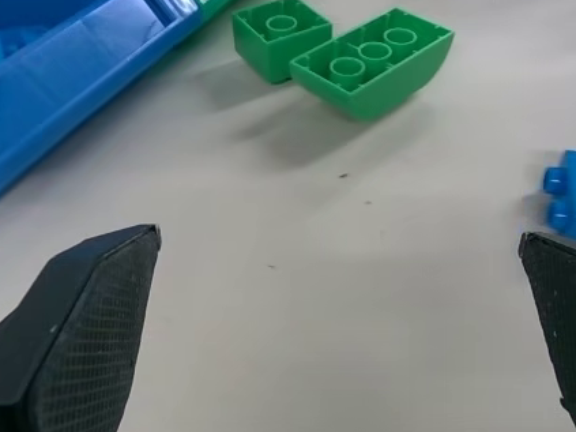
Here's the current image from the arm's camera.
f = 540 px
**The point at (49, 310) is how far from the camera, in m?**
I'd estimate 0.068 metres.

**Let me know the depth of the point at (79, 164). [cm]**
Somewhere near 19.9 centimetres.

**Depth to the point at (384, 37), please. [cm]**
Depth: 21.1 centimetres.

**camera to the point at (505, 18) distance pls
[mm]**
Looks like 250 millimetres.

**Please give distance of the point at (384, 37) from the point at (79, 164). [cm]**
roughly 12.7 centimetres

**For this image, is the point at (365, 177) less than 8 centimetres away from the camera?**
no

